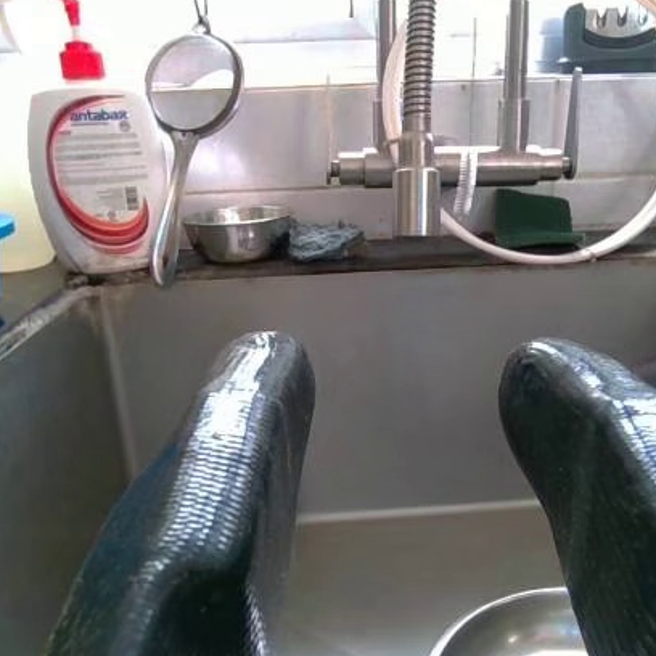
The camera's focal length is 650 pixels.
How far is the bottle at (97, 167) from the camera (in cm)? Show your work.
Physical size ≈ 15.5 cm
Edges: (92, 47), (102, 272)
Apparent size = sqrt((102 - 92)^2 + (272 - 47)^2) = 225 px
Depth = focal length * physical size / apparent size = 650 * 15.5 / 225 = 44.8 cm
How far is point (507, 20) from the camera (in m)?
0.46
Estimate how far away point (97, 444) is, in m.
0.46
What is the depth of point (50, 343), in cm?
40.0
